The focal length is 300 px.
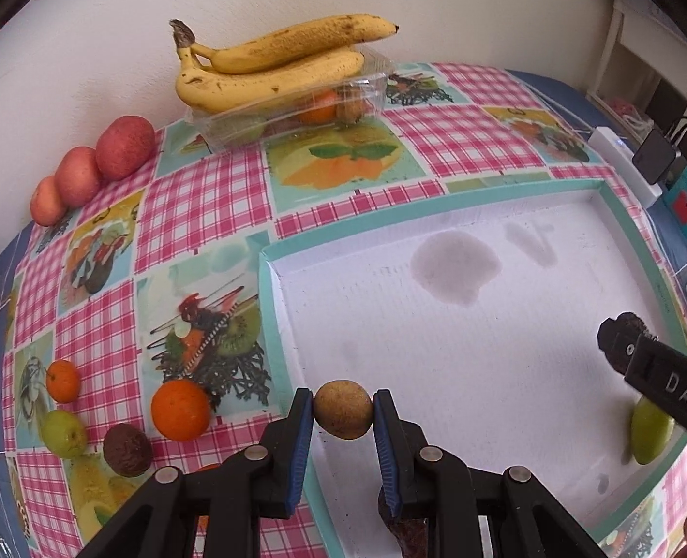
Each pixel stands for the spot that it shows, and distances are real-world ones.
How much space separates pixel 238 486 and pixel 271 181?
0.209 metres

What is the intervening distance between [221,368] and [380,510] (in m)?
0.120

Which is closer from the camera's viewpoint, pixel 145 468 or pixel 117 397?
pixel 145 468

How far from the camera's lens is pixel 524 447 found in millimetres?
124

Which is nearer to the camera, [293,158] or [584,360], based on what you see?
[584,360]

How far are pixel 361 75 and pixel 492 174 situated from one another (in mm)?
145

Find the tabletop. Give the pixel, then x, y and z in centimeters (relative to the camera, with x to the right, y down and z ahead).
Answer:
(199,201), at (-11.8, -6.8, 22.1)

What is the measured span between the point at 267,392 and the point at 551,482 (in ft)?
0.593

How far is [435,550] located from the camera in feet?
0.124

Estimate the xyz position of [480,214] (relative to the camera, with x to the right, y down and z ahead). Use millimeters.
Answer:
(93, -46, 186)

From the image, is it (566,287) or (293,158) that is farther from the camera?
(293,158)

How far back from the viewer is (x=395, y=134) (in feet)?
0.792

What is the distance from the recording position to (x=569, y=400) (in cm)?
13.3

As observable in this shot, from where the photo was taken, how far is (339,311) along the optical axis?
0.169 meters

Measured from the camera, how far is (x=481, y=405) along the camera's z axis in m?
0.139

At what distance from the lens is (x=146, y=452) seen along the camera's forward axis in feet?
0.413

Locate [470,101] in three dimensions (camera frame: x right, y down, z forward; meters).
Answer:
(0.147, -0.215, 0.283)

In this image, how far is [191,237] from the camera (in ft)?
0.668

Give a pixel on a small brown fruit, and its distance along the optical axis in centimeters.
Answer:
(343,409), 10.1 centimeters

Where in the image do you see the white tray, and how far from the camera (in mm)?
(431,365), 151 mm
